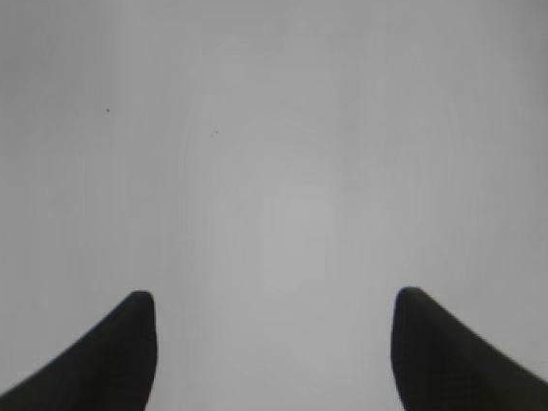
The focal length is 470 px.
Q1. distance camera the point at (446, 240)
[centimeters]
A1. 29.8

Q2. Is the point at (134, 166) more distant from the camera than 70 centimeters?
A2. no

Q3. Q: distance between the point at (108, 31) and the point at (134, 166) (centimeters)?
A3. 8.2

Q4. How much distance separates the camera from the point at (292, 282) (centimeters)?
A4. 31.0

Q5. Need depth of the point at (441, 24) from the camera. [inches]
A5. 10.5

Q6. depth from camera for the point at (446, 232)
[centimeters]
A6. 29.7

